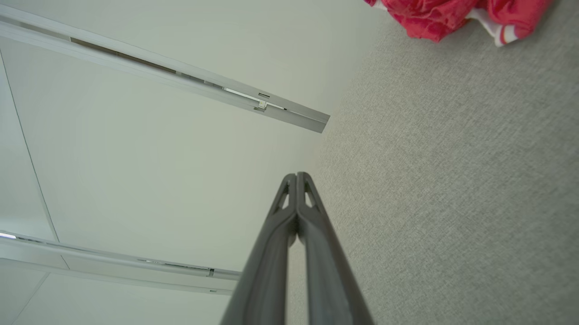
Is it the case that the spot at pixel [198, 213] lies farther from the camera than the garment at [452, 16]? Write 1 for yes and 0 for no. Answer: 1
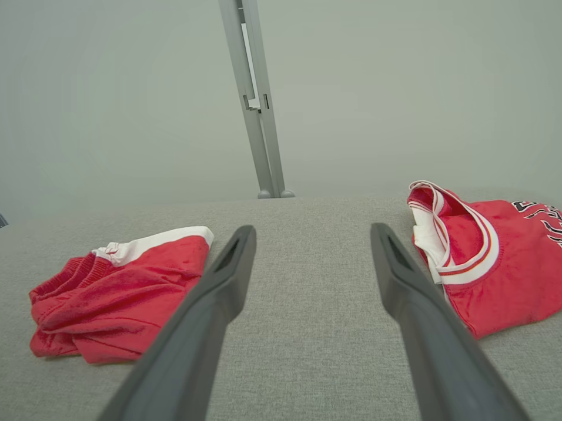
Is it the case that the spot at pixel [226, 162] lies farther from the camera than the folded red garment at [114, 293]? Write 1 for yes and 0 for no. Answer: 1
